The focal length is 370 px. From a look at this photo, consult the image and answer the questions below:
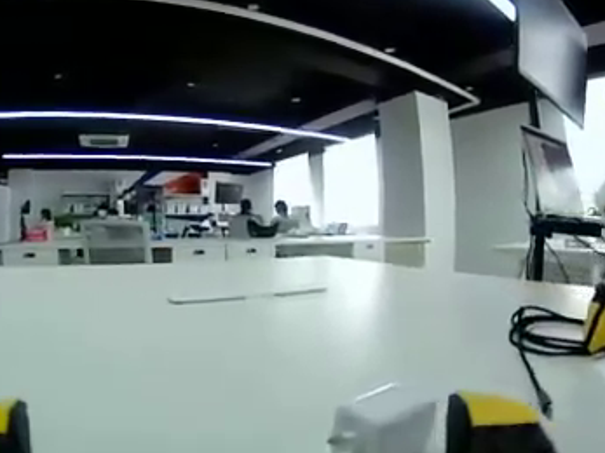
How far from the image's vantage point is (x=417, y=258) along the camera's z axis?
440.4cm

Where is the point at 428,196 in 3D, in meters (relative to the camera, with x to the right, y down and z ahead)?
(1.658, -0.396, 4.610)

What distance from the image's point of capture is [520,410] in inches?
3.08

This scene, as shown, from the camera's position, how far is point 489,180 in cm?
482.7

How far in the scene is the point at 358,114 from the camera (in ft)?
17.87

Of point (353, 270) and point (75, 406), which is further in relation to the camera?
point (353, 270)

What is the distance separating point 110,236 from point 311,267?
5.043 ft

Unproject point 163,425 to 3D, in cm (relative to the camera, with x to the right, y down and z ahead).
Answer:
(-8.3, 12.7, 19.4)

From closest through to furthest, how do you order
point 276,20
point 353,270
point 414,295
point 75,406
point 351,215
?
1. point 75,406
2. point 414,295
3. point 353,270
4. point 276,20
5. point 351,215

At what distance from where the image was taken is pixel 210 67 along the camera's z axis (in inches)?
149.99

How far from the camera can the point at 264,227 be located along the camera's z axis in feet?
12.23

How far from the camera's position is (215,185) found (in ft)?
18.05

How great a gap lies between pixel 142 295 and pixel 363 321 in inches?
15.20

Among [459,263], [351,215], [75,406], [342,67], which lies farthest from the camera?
[351,215]

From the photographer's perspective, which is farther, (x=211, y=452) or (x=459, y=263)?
(x=459, y=263)

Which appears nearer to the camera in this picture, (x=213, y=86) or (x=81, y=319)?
(x=81, y=319)

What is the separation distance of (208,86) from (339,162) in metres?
2.80

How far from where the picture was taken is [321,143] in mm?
6314

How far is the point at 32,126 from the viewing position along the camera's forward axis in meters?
4.29

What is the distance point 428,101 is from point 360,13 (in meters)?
2.16

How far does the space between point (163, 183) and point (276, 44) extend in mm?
3098

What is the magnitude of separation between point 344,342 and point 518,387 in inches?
7.88

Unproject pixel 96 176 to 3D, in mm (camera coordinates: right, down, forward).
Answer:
(-3210, -813, 5099)
